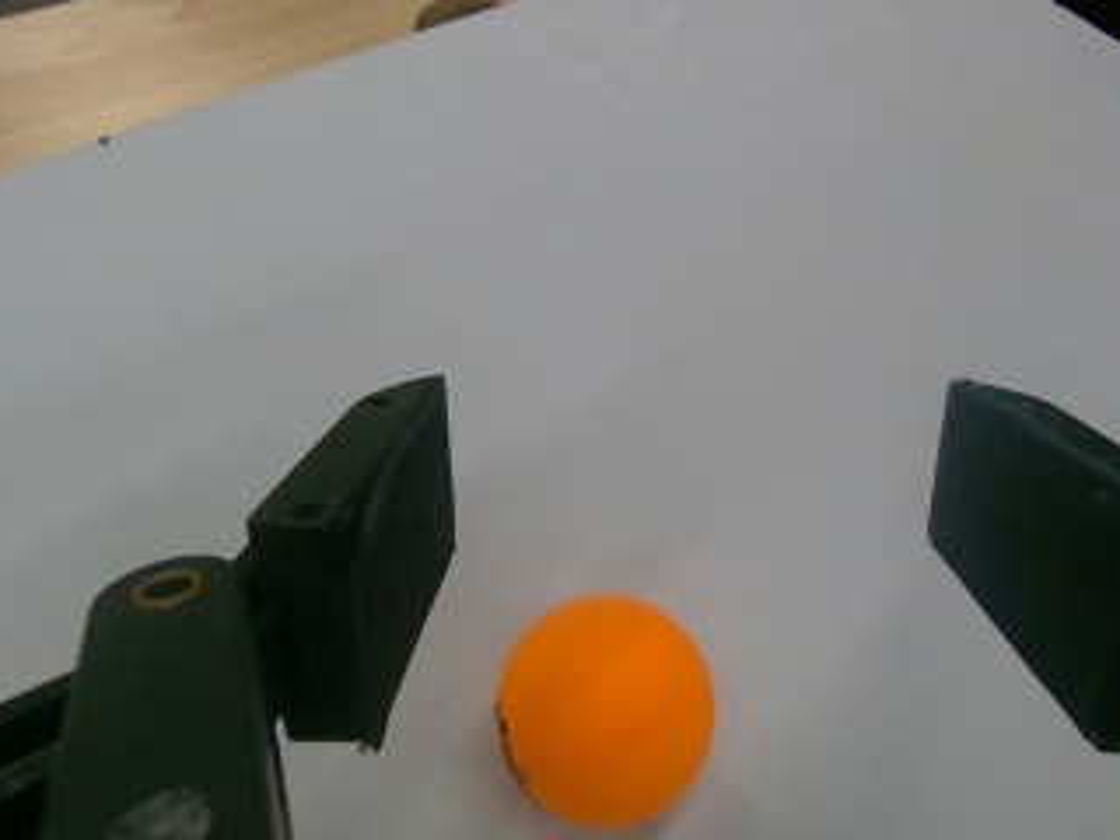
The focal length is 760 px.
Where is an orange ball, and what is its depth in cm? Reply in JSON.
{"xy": [607, 712], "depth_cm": 12.7}
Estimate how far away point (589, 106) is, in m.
0.265
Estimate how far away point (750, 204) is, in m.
0.252
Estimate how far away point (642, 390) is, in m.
0.205
